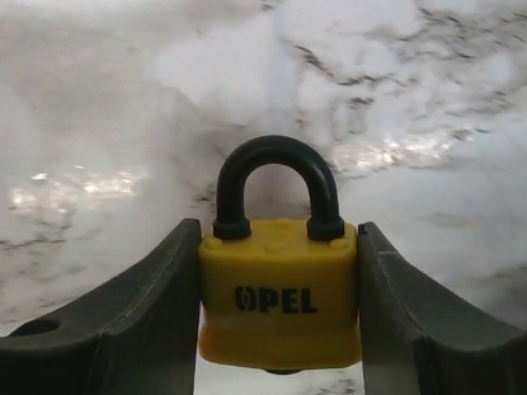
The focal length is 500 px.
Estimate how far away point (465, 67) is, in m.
0.16
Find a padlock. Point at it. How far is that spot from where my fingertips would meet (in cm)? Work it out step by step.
Where the fingertips would meet: at (283, 234), depth ≈ 14.9 cm
Padlock: at (280, 278), depth ≈ 13.0 cm
Forward = object depth - fingertip depth = 13.0 - 14.9 = -1.9 cm
Right of the fingertips ≈ 0.0 cm
Down from the fingertips ≈ 0.9 cm
Total distance = √(forward² + right² + down²) = √((-1.9)² + 0.0² + 0.9²) = 2.1 cm
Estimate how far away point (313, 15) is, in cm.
15.0
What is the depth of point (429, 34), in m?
0.16
